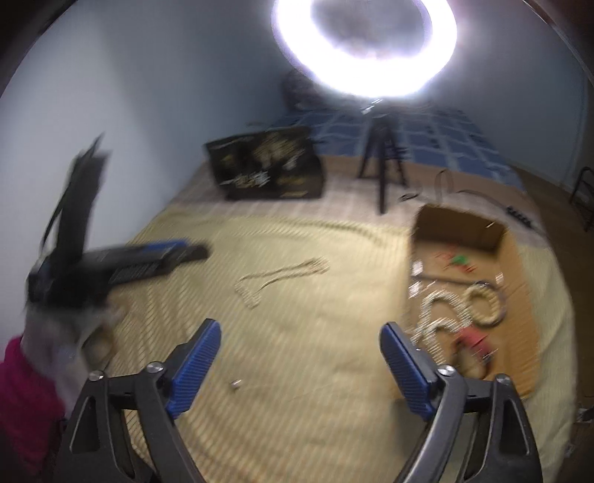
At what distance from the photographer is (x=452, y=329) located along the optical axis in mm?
225

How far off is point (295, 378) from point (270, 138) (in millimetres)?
387

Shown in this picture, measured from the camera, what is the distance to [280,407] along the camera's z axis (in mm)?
215

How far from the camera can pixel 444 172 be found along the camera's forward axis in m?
0.45

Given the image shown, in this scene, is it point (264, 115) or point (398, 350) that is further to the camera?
point (264, 115)

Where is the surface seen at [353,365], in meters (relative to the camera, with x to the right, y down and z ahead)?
(0.062, 0.121, 0.234)

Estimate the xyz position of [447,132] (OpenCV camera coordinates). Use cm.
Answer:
(60.4, -51.1, 67.9)

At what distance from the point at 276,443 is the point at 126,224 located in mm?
561

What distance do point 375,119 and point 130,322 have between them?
1.825ft

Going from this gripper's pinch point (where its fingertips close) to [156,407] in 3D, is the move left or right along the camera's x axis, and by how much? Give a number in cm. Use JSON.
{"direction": "left", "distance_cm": 4.5}

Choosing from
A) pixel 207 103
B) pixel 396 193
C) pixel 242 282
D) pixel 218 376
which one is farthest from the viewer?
pixel 207 103

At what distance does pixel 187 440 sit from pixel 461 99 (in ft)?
6.21

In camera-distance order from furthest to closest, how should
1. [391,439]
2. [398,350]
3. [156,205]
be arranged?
[156,205] > [391,439] > [398,350]

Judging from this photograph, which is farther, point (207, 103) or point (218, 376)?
point (207, 103)

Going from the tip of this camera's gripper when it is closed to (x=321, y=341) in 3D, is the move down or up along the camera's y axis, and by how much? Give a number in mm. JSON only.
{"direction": "down", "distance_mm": 62}

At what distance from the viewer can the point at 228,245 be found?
395mm

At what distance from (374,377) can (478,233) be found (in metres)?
0.27

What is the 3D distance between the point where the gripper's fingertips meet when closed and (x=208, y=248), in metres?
0.13

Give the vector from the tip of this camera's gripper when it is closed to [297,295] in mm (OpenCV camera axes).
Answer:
(-3, 13, 178)

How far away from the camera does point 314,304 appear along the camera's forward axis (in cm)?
29.4

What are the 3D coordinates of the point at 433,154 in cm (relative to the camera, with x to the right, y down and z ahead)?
(40.5, -31.5, 55.2)

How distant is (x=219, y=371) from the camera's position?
0.25m

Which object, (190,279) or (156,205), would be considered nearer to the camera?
(190,279)

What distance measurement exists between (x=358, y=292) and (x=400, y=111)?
3.343 feet

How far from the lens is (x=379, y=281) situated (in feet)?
0.98

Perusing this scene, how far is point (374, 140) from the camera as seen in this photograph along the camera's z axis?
0.38 meters

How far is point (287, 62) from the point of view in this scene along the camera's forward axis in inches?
35.91
